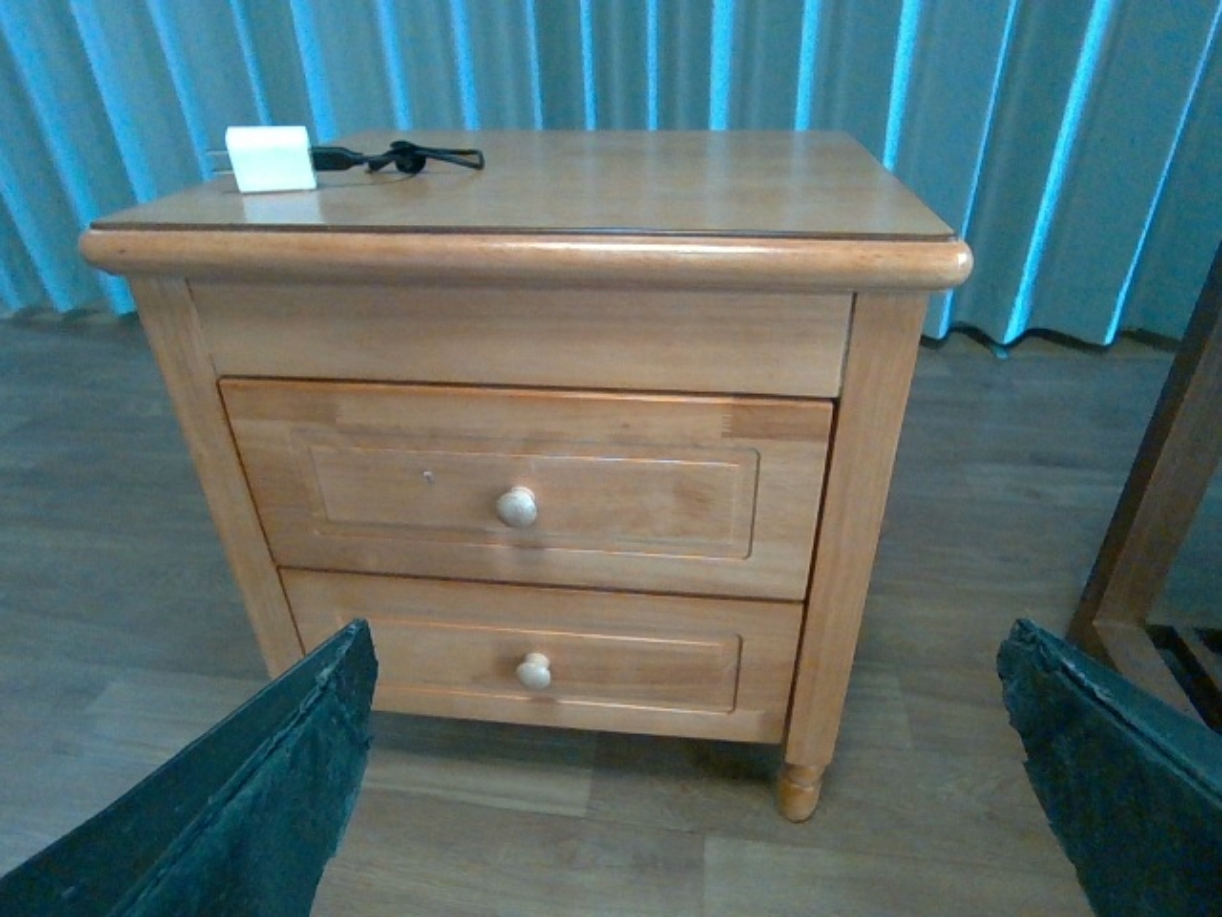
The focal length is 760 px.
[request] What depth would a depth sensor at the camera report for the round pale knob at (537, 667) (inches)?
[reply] About 21.5 inches
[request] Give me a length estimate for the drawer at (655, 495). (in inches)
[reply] About 14.5 inches
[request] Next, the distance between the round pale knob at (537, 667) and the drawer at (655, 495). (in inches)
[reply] About 6.6 inches
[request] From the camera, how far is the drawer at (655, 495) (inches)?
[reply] About 18.5 inches
